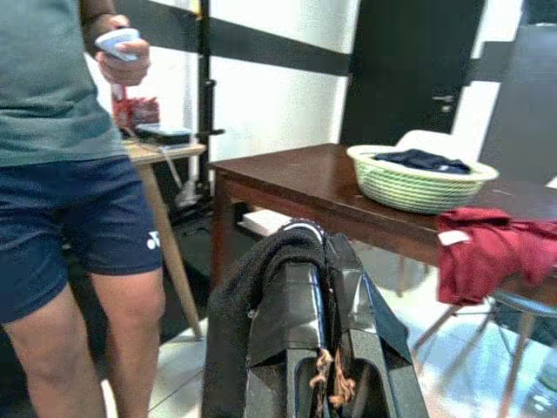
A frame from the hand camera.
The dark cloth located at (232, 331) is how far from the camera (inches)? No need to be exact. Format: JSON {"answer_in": 4}
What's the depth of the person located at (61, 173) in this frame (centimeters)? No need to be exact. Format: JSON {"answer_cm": 54}
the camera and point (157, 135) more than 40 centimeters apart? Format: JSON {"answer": true}
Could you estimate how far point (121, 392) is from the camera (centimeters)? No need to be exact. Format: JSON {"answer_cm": 73}
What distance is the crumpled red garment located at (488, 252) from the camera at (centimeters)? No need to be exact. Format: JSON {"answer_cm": 51}
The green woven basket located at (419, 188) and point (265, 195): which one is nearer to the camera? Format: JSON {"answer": "green woven basket located at (419, 188)"}
